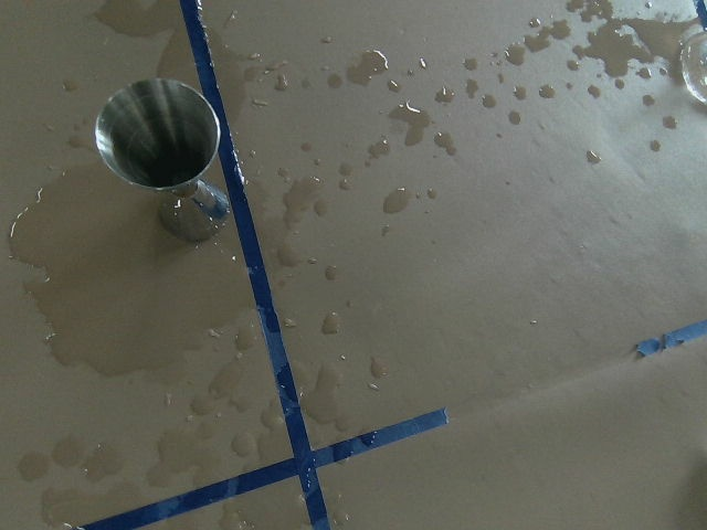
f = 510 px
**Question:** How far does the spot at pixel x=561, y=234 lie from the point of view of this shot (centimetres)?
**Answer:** 36.2 cm

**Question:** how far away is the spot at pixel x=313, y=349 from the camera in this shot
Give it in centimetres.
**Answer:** 31.9 cm

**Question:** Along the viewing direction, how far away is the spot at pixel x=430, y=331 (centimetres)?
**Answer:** 33.4 cm

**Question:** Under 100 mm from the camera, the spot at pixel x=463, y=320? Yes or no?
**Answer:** no

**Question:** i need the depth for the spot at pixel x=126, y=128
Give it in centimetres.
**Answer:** 22.3 cm

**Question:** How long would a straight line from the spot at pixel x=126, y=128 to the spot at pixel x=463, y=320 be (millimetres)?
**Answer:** 228 mm

